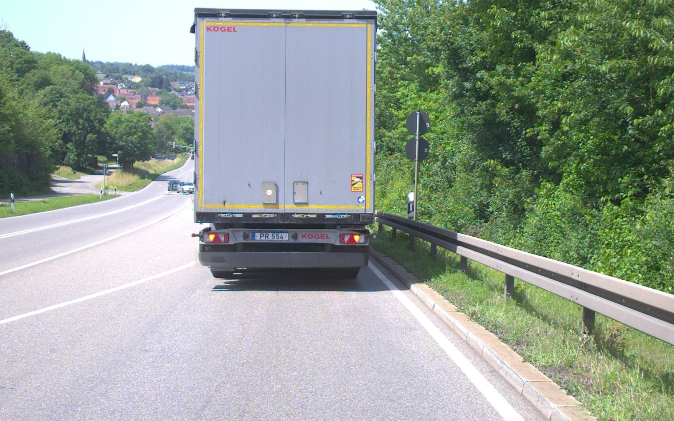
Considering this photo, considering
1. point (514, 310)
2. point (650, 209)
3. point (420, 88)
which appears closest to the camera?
point (514, 310)

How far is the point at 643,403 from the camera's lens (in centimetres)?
810

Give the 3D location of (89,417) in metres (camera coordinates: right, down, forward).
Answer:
(-1.61, 1.34, 8.08)

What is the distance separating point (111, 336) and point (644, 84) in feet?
37.3

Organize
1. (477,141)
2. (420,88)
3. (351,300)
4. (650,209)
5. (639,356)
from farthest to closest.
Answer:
1. (420,88)
2. (477,141)
3. (650,209)
4. (351,300)
5. (639,356)

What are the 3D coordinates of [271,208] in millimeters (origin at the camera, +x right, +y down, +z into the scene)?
(-906, -35, 17300)

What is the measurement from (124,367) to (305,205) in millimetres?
7431

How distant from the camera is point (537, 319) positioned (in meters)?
13.2

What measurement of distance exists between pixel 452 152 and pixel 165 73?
67.3 feet

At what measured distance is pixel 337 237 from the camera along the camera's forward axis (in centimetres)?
1762

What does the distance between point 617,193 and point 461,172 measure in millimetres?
15847

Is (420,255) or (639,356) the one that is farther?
(420,255)

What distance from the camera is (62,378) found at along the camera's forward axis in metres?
9.74

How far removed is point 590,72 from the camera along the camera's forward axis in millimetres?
19517

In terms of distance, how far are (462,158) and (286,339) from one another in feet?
83.0

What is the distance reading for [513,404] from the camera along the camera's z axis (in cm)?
873

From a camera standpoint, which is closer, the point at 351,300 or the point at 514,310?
the point at 514,310

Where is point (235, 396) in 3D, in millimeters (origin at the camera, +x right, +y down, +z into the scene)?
(-733, 1341, 9037)

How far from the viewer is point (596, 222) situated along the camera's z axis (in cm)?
2070

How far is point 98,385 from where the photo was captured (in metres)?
9.36

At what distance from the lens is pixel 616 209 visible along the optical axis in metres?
19.9

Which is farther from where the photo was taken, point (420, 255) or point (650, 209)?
point (420, 255)

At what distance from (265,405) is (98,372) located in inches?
78.0
